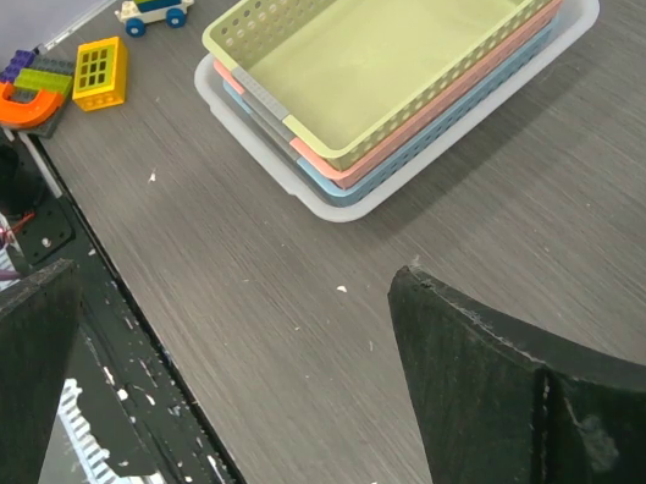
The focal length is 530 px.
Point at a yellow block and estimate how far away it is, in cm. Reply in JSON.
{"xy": [101, 56], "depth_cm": 74.7}
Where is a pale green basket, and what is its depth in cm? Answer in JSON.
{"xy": [390, 7], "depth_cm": 58.4}
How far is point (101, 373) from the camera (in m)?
0.584
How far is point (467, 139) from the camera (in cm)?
58.5
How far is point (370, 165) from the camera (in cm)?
47.9
